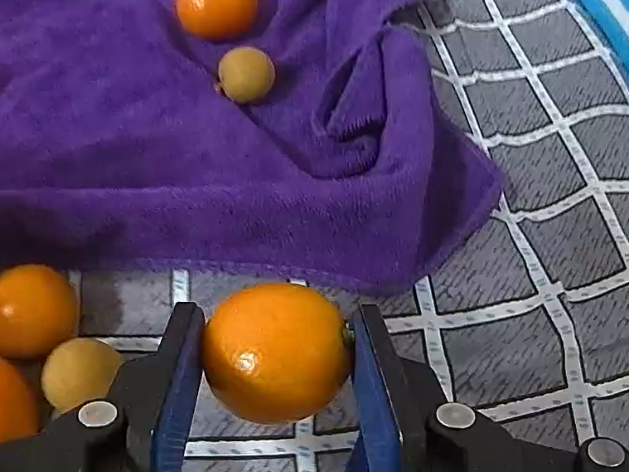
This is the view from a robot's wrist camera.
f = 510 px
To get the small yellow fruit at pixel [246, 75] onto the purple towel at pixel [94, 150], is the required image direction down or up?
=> Down.
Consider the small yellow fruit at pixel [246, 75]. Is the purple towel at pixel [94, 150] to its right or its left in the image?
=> Left.
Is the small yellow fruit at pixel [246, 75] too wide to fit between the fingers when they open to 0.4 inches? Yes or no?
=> Yes.
